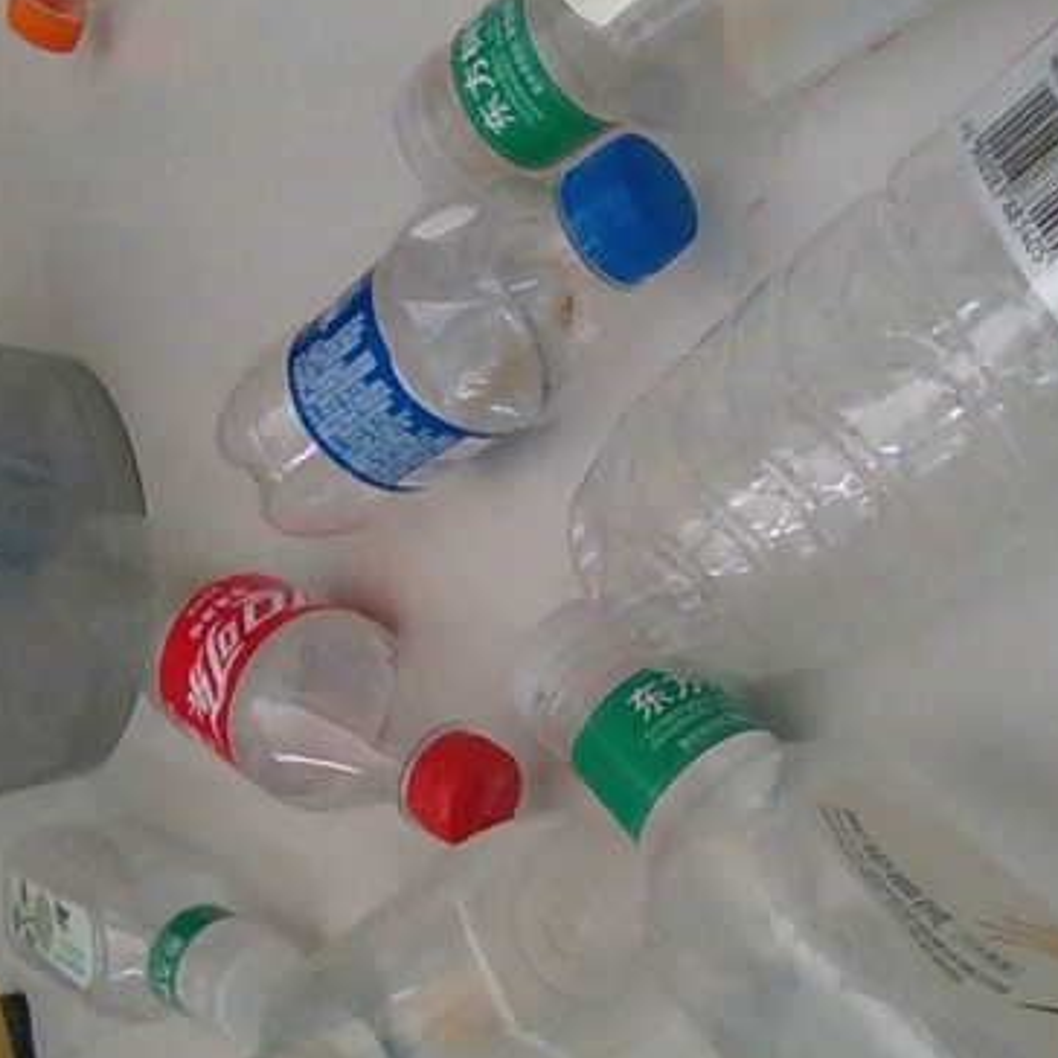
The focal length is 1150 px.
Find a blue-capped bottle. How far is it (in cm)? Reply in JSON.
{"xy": [451, 347], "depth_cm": 28.3}
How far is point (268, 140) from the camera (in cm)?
42.2
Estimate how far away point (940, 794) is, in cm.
25.1
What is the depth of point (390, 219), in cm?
37.4
